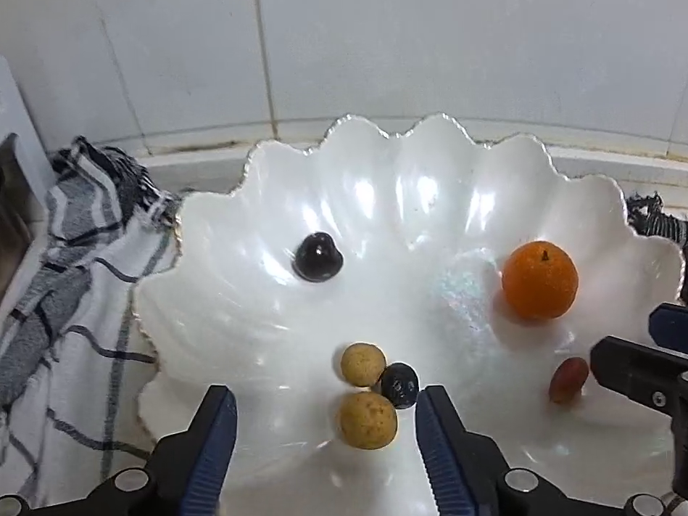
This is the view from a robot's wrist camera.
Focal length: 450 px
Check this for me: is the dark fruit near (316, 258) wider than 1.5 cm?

yes

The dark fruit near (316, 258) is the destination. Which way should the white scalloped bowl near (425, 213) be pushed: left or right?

left

